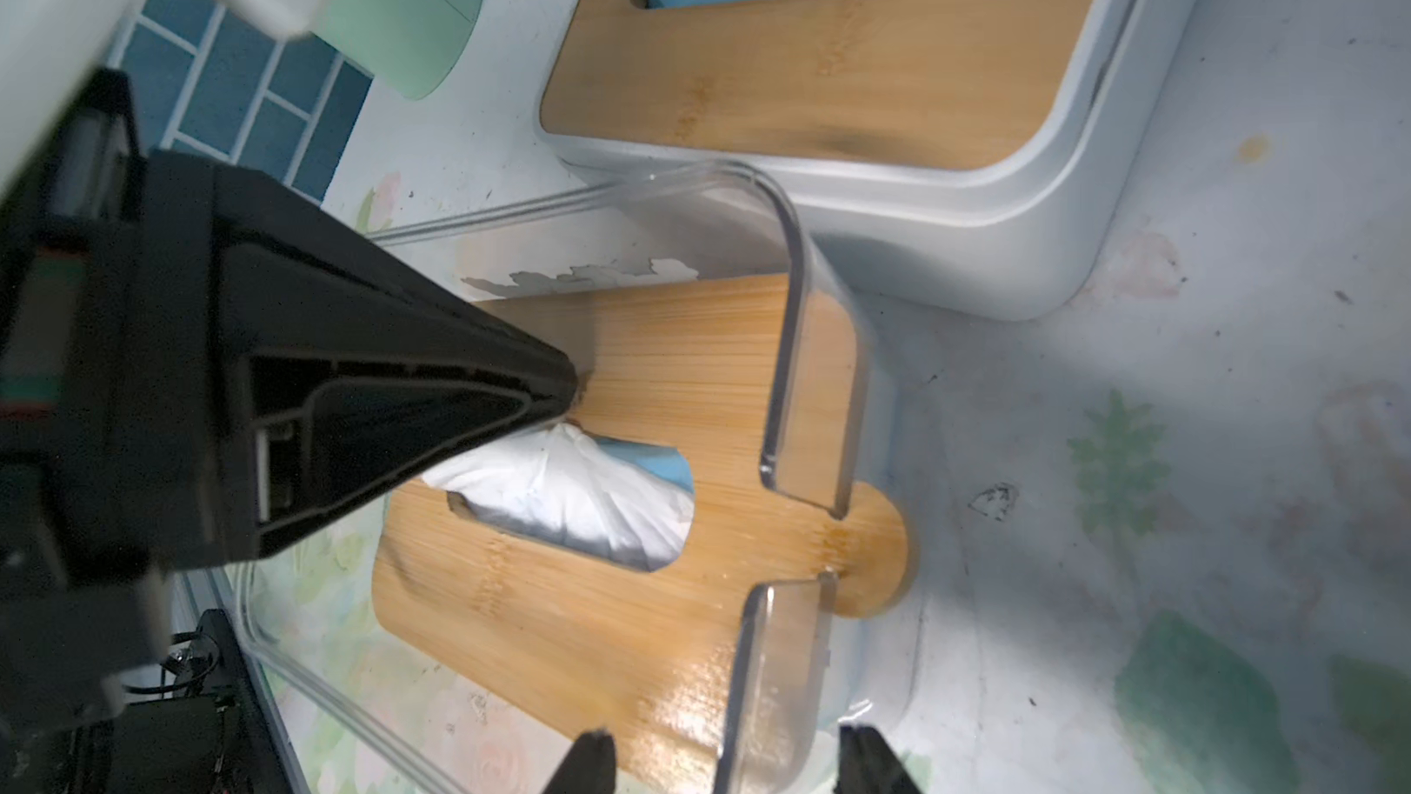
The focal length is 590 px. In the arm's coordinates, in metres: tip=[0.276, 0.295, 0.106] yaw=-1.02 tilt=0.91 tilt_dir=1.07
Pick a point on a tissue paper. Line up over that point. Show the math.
Tissue paper: pixel (591, 499)
Where the gripper would land: (892, 689)
Gap right in the image: about -0.056 m
Gap up in the image: about 0.046 m
Image right, in the arm's axes = (cos(yaw), sin(yaw)) = (cos(-1.02), sin(-1.02)) = (0.523, -0.852)
Image up, in the arm's axes = (-sin(yaw), cos(yaw)) = (0.852, 0.523)
Move = gap right * image right + gap up * image up = -0.056 * (0.523, -0.852) + 0.046 * (0.852, 0.523) = (0.010, 0.072) m
Target = tip + move = (0.276, 0.295) + (0.010, 0.072) = (0.286, 0.367) m
Length of the move = sqrt(0.010^2 + 0.072^2) = 0.073 m
Already lined up (within 0.02 m)? 0.073 >= 0.02, so no
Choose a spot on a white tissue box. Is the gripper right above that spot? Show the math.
White tissue box: pixel (1001, 238)
Where the gripper would land: (892, 689)
Gap right in the image: about 0.048 m
Gap up in the image: about 0.095 m
Image right, in the arm's axes = (cos(yaw), sin(yaw)) = (cos(-1.02), sin(-1.02)) = (0.523, -0.852)
Image up, in the arm's axes = (-sin(yaw), cos(yaw)) = (0.852, 0.523)
Move = gap right * image right + gap up * image up = 0.048 * (0.523, -0.852) + 0.095 * (0.852, 0.523) = (0.106, 0.009) m
Target = tip + move = (0.276, 0.295) + (0.106, 0.009) = (0.382, 0.304) m
Length of the move = sqrt(0.106^2 + 0.009^2) = 0.106 m
Lined up (within 0.02 m)? 0.106 >= 0.02, so no
